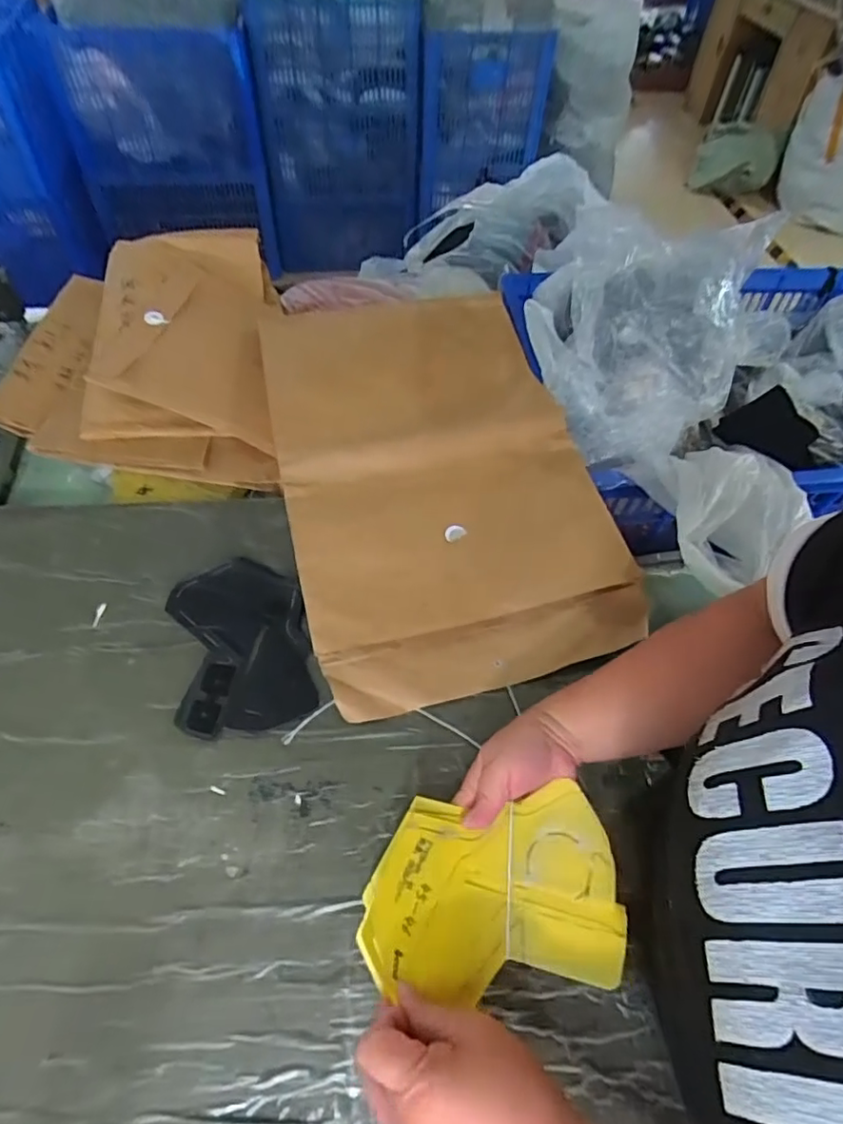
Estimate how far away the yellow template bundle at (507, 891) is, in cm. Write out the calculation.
Endpoints: (357, 928), (627, 926)
True size ≈ 19.6 cm
Apparent size = √((627 - 357)² + (928 - 926)²) = 270 px
Focal length ≈ 580 px
Depth = focal length × true size / apparent size = 580 × 19.6 / 270 = 42.1 cm
